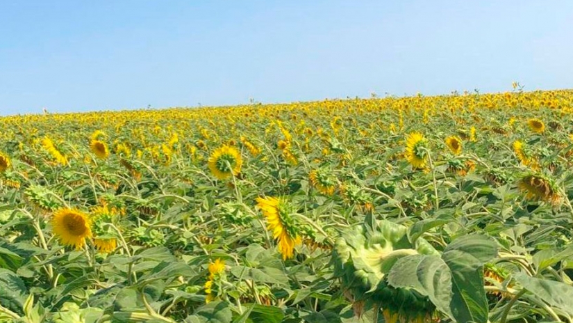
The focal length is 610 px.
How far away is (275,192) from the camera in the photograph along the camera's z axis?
4770 mm

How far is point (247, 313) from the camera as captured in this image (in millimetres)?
1116

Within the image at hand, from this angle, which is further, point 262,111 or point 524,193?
point 262,111

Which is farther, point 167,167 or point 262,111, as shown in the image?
point 262,111

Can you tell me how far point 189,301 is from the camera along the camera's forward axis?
71.3 inches

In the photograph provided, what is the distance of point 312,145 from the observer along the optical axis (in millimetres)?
6808

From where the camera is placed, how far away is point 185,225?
3066 mm

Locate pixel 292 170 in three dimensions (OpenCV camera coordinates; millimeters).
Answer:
(46, 72, 5016)

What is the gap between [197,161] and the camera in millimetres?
5775

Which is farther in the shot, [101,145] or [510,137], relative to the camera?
[510,137]

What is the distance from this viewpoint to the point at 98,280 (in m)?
2.27

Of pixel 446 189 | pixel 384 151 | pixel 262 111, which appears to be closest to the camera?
pixel 446 189

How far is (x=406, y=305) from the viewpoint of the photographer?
3.29 ft

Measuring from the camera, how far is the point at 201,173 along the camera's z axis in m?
4.54

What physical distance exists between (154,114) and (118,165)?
50.5 ft

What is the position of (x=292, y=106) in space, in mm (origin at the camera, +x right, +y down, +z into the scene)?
(190, -1886, 20764)

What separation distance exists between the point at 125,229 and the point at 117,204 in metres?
0.79

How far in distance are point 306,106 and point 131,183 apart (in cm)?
1360

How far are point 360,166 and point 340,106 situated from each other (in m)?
13.3

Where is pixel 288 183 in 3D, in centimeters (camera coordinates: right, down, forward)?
(2, 17, 474)

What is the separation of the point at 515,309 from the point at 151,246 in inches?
54.6

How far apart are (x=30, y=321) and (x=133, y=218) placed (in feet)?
9.39

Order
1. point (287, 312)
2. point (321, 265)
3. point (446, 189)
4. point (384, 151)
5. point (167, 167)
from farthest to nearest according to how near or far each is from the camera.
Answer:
point (384, 151) > point (167, 167) > point (446, 189) > point (321, 265) > point (287, 312)
